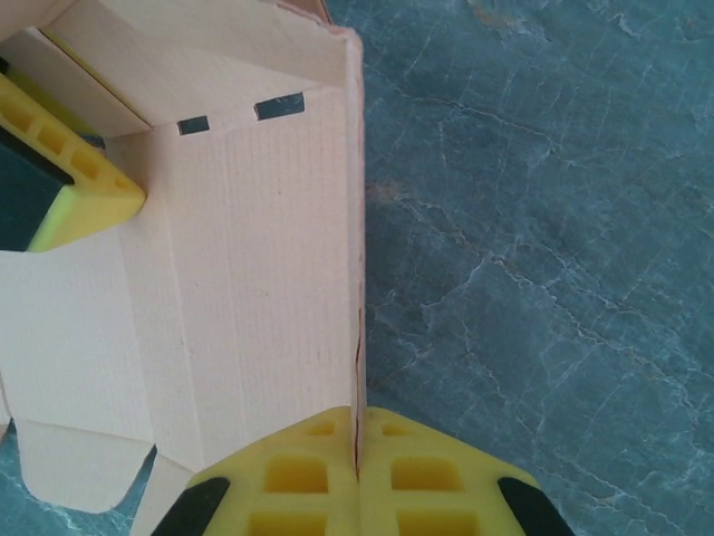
Query: depth check: pixel (158, 375) vs pixel (87, 162), which is farther
Result: pixel (158, 375)
Query: Estimate the camera's range to pixel (231, 269).
Result: 17 centimetres
Query: need distance pixel (231, 269) to pixel (87, 162)
Result: 6 centimetres
Query: What's the camera depth reading for pixel (295, 399)?
Result: 17 centimetres
Query: Which lies at a shorter distance from the camera: pixel (138, 226) or pixel (570, 415)?
Result: pixel (138, 226)
Query: What is the distance between the camera and pixel (539, 256)?
Result: 22 centimetres
